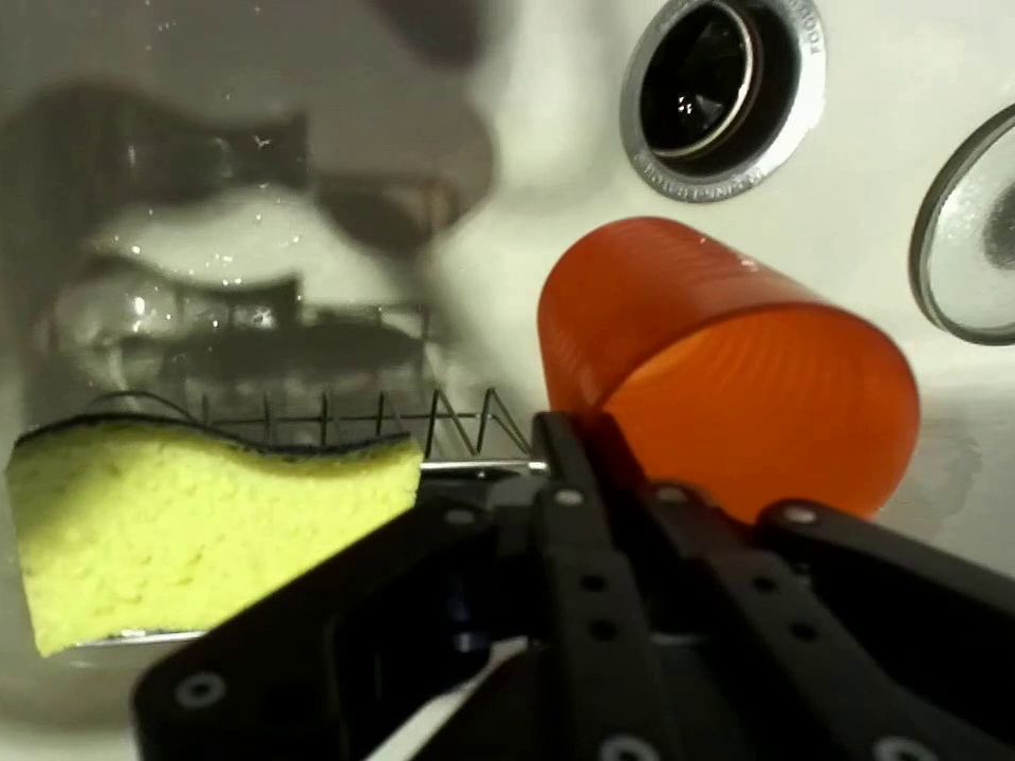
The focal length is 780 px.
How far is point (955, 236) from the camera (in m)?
0.449
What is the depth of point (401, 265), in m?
0.383
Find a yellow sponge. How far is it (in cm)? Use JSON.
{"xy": [172, 519], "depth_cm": 22.4}
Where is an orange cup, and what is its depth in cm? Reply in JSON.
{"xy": [750, 384], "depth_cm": 20.0}
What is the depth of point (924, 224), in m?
0.444
